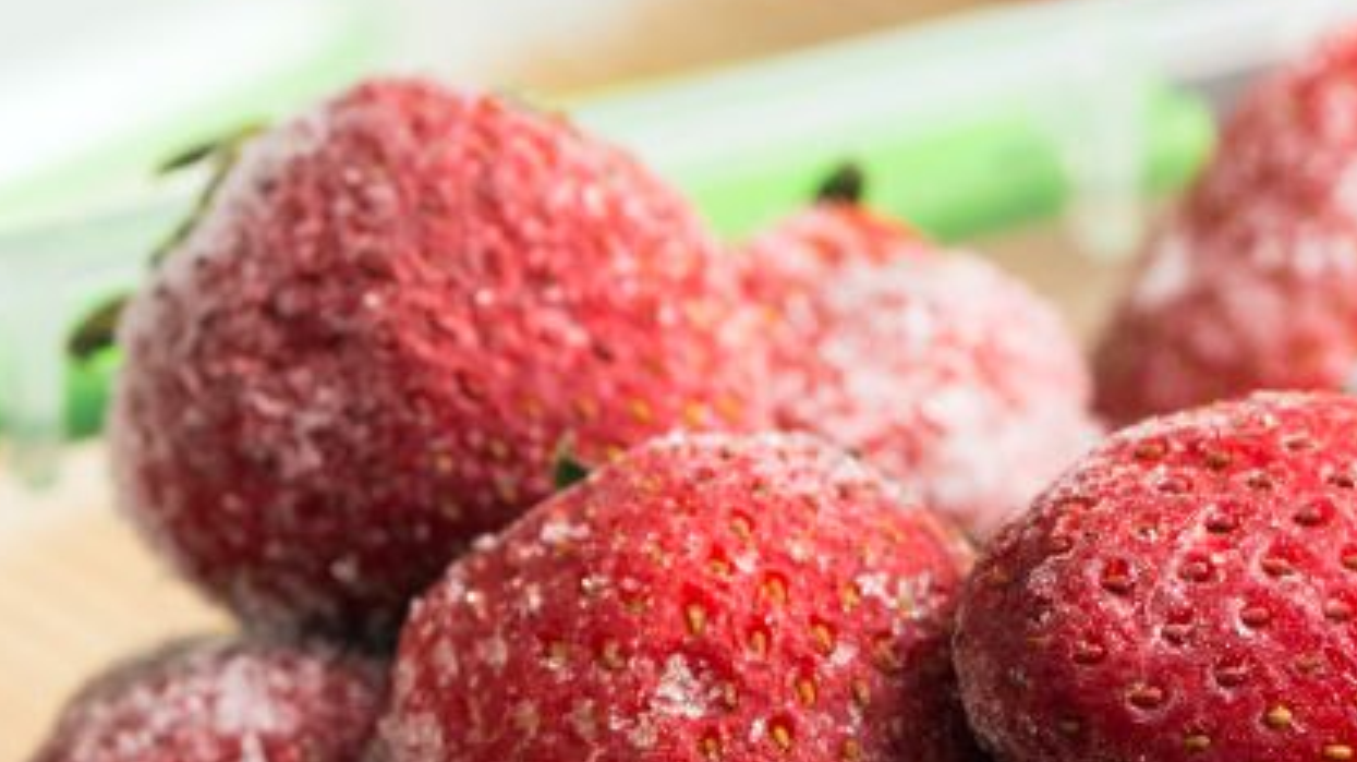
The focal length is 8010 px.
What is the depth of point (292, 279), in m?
0.45
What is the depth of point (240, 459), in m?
0.46
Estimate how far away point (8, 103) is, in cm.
62.8
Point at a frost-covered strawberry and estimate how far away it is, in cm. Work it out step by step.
Location: (410, 345)
Edge pixels: (119, 475), (701, 217)
Size in the image = sqrt((701 - 119)^2 + (475 - 217)^2) = 637 px
True size ≈ 3.6 cm
Depth = focal length * true size / size in the image = 8010 * 3.6 / 637 = 45.3 cm
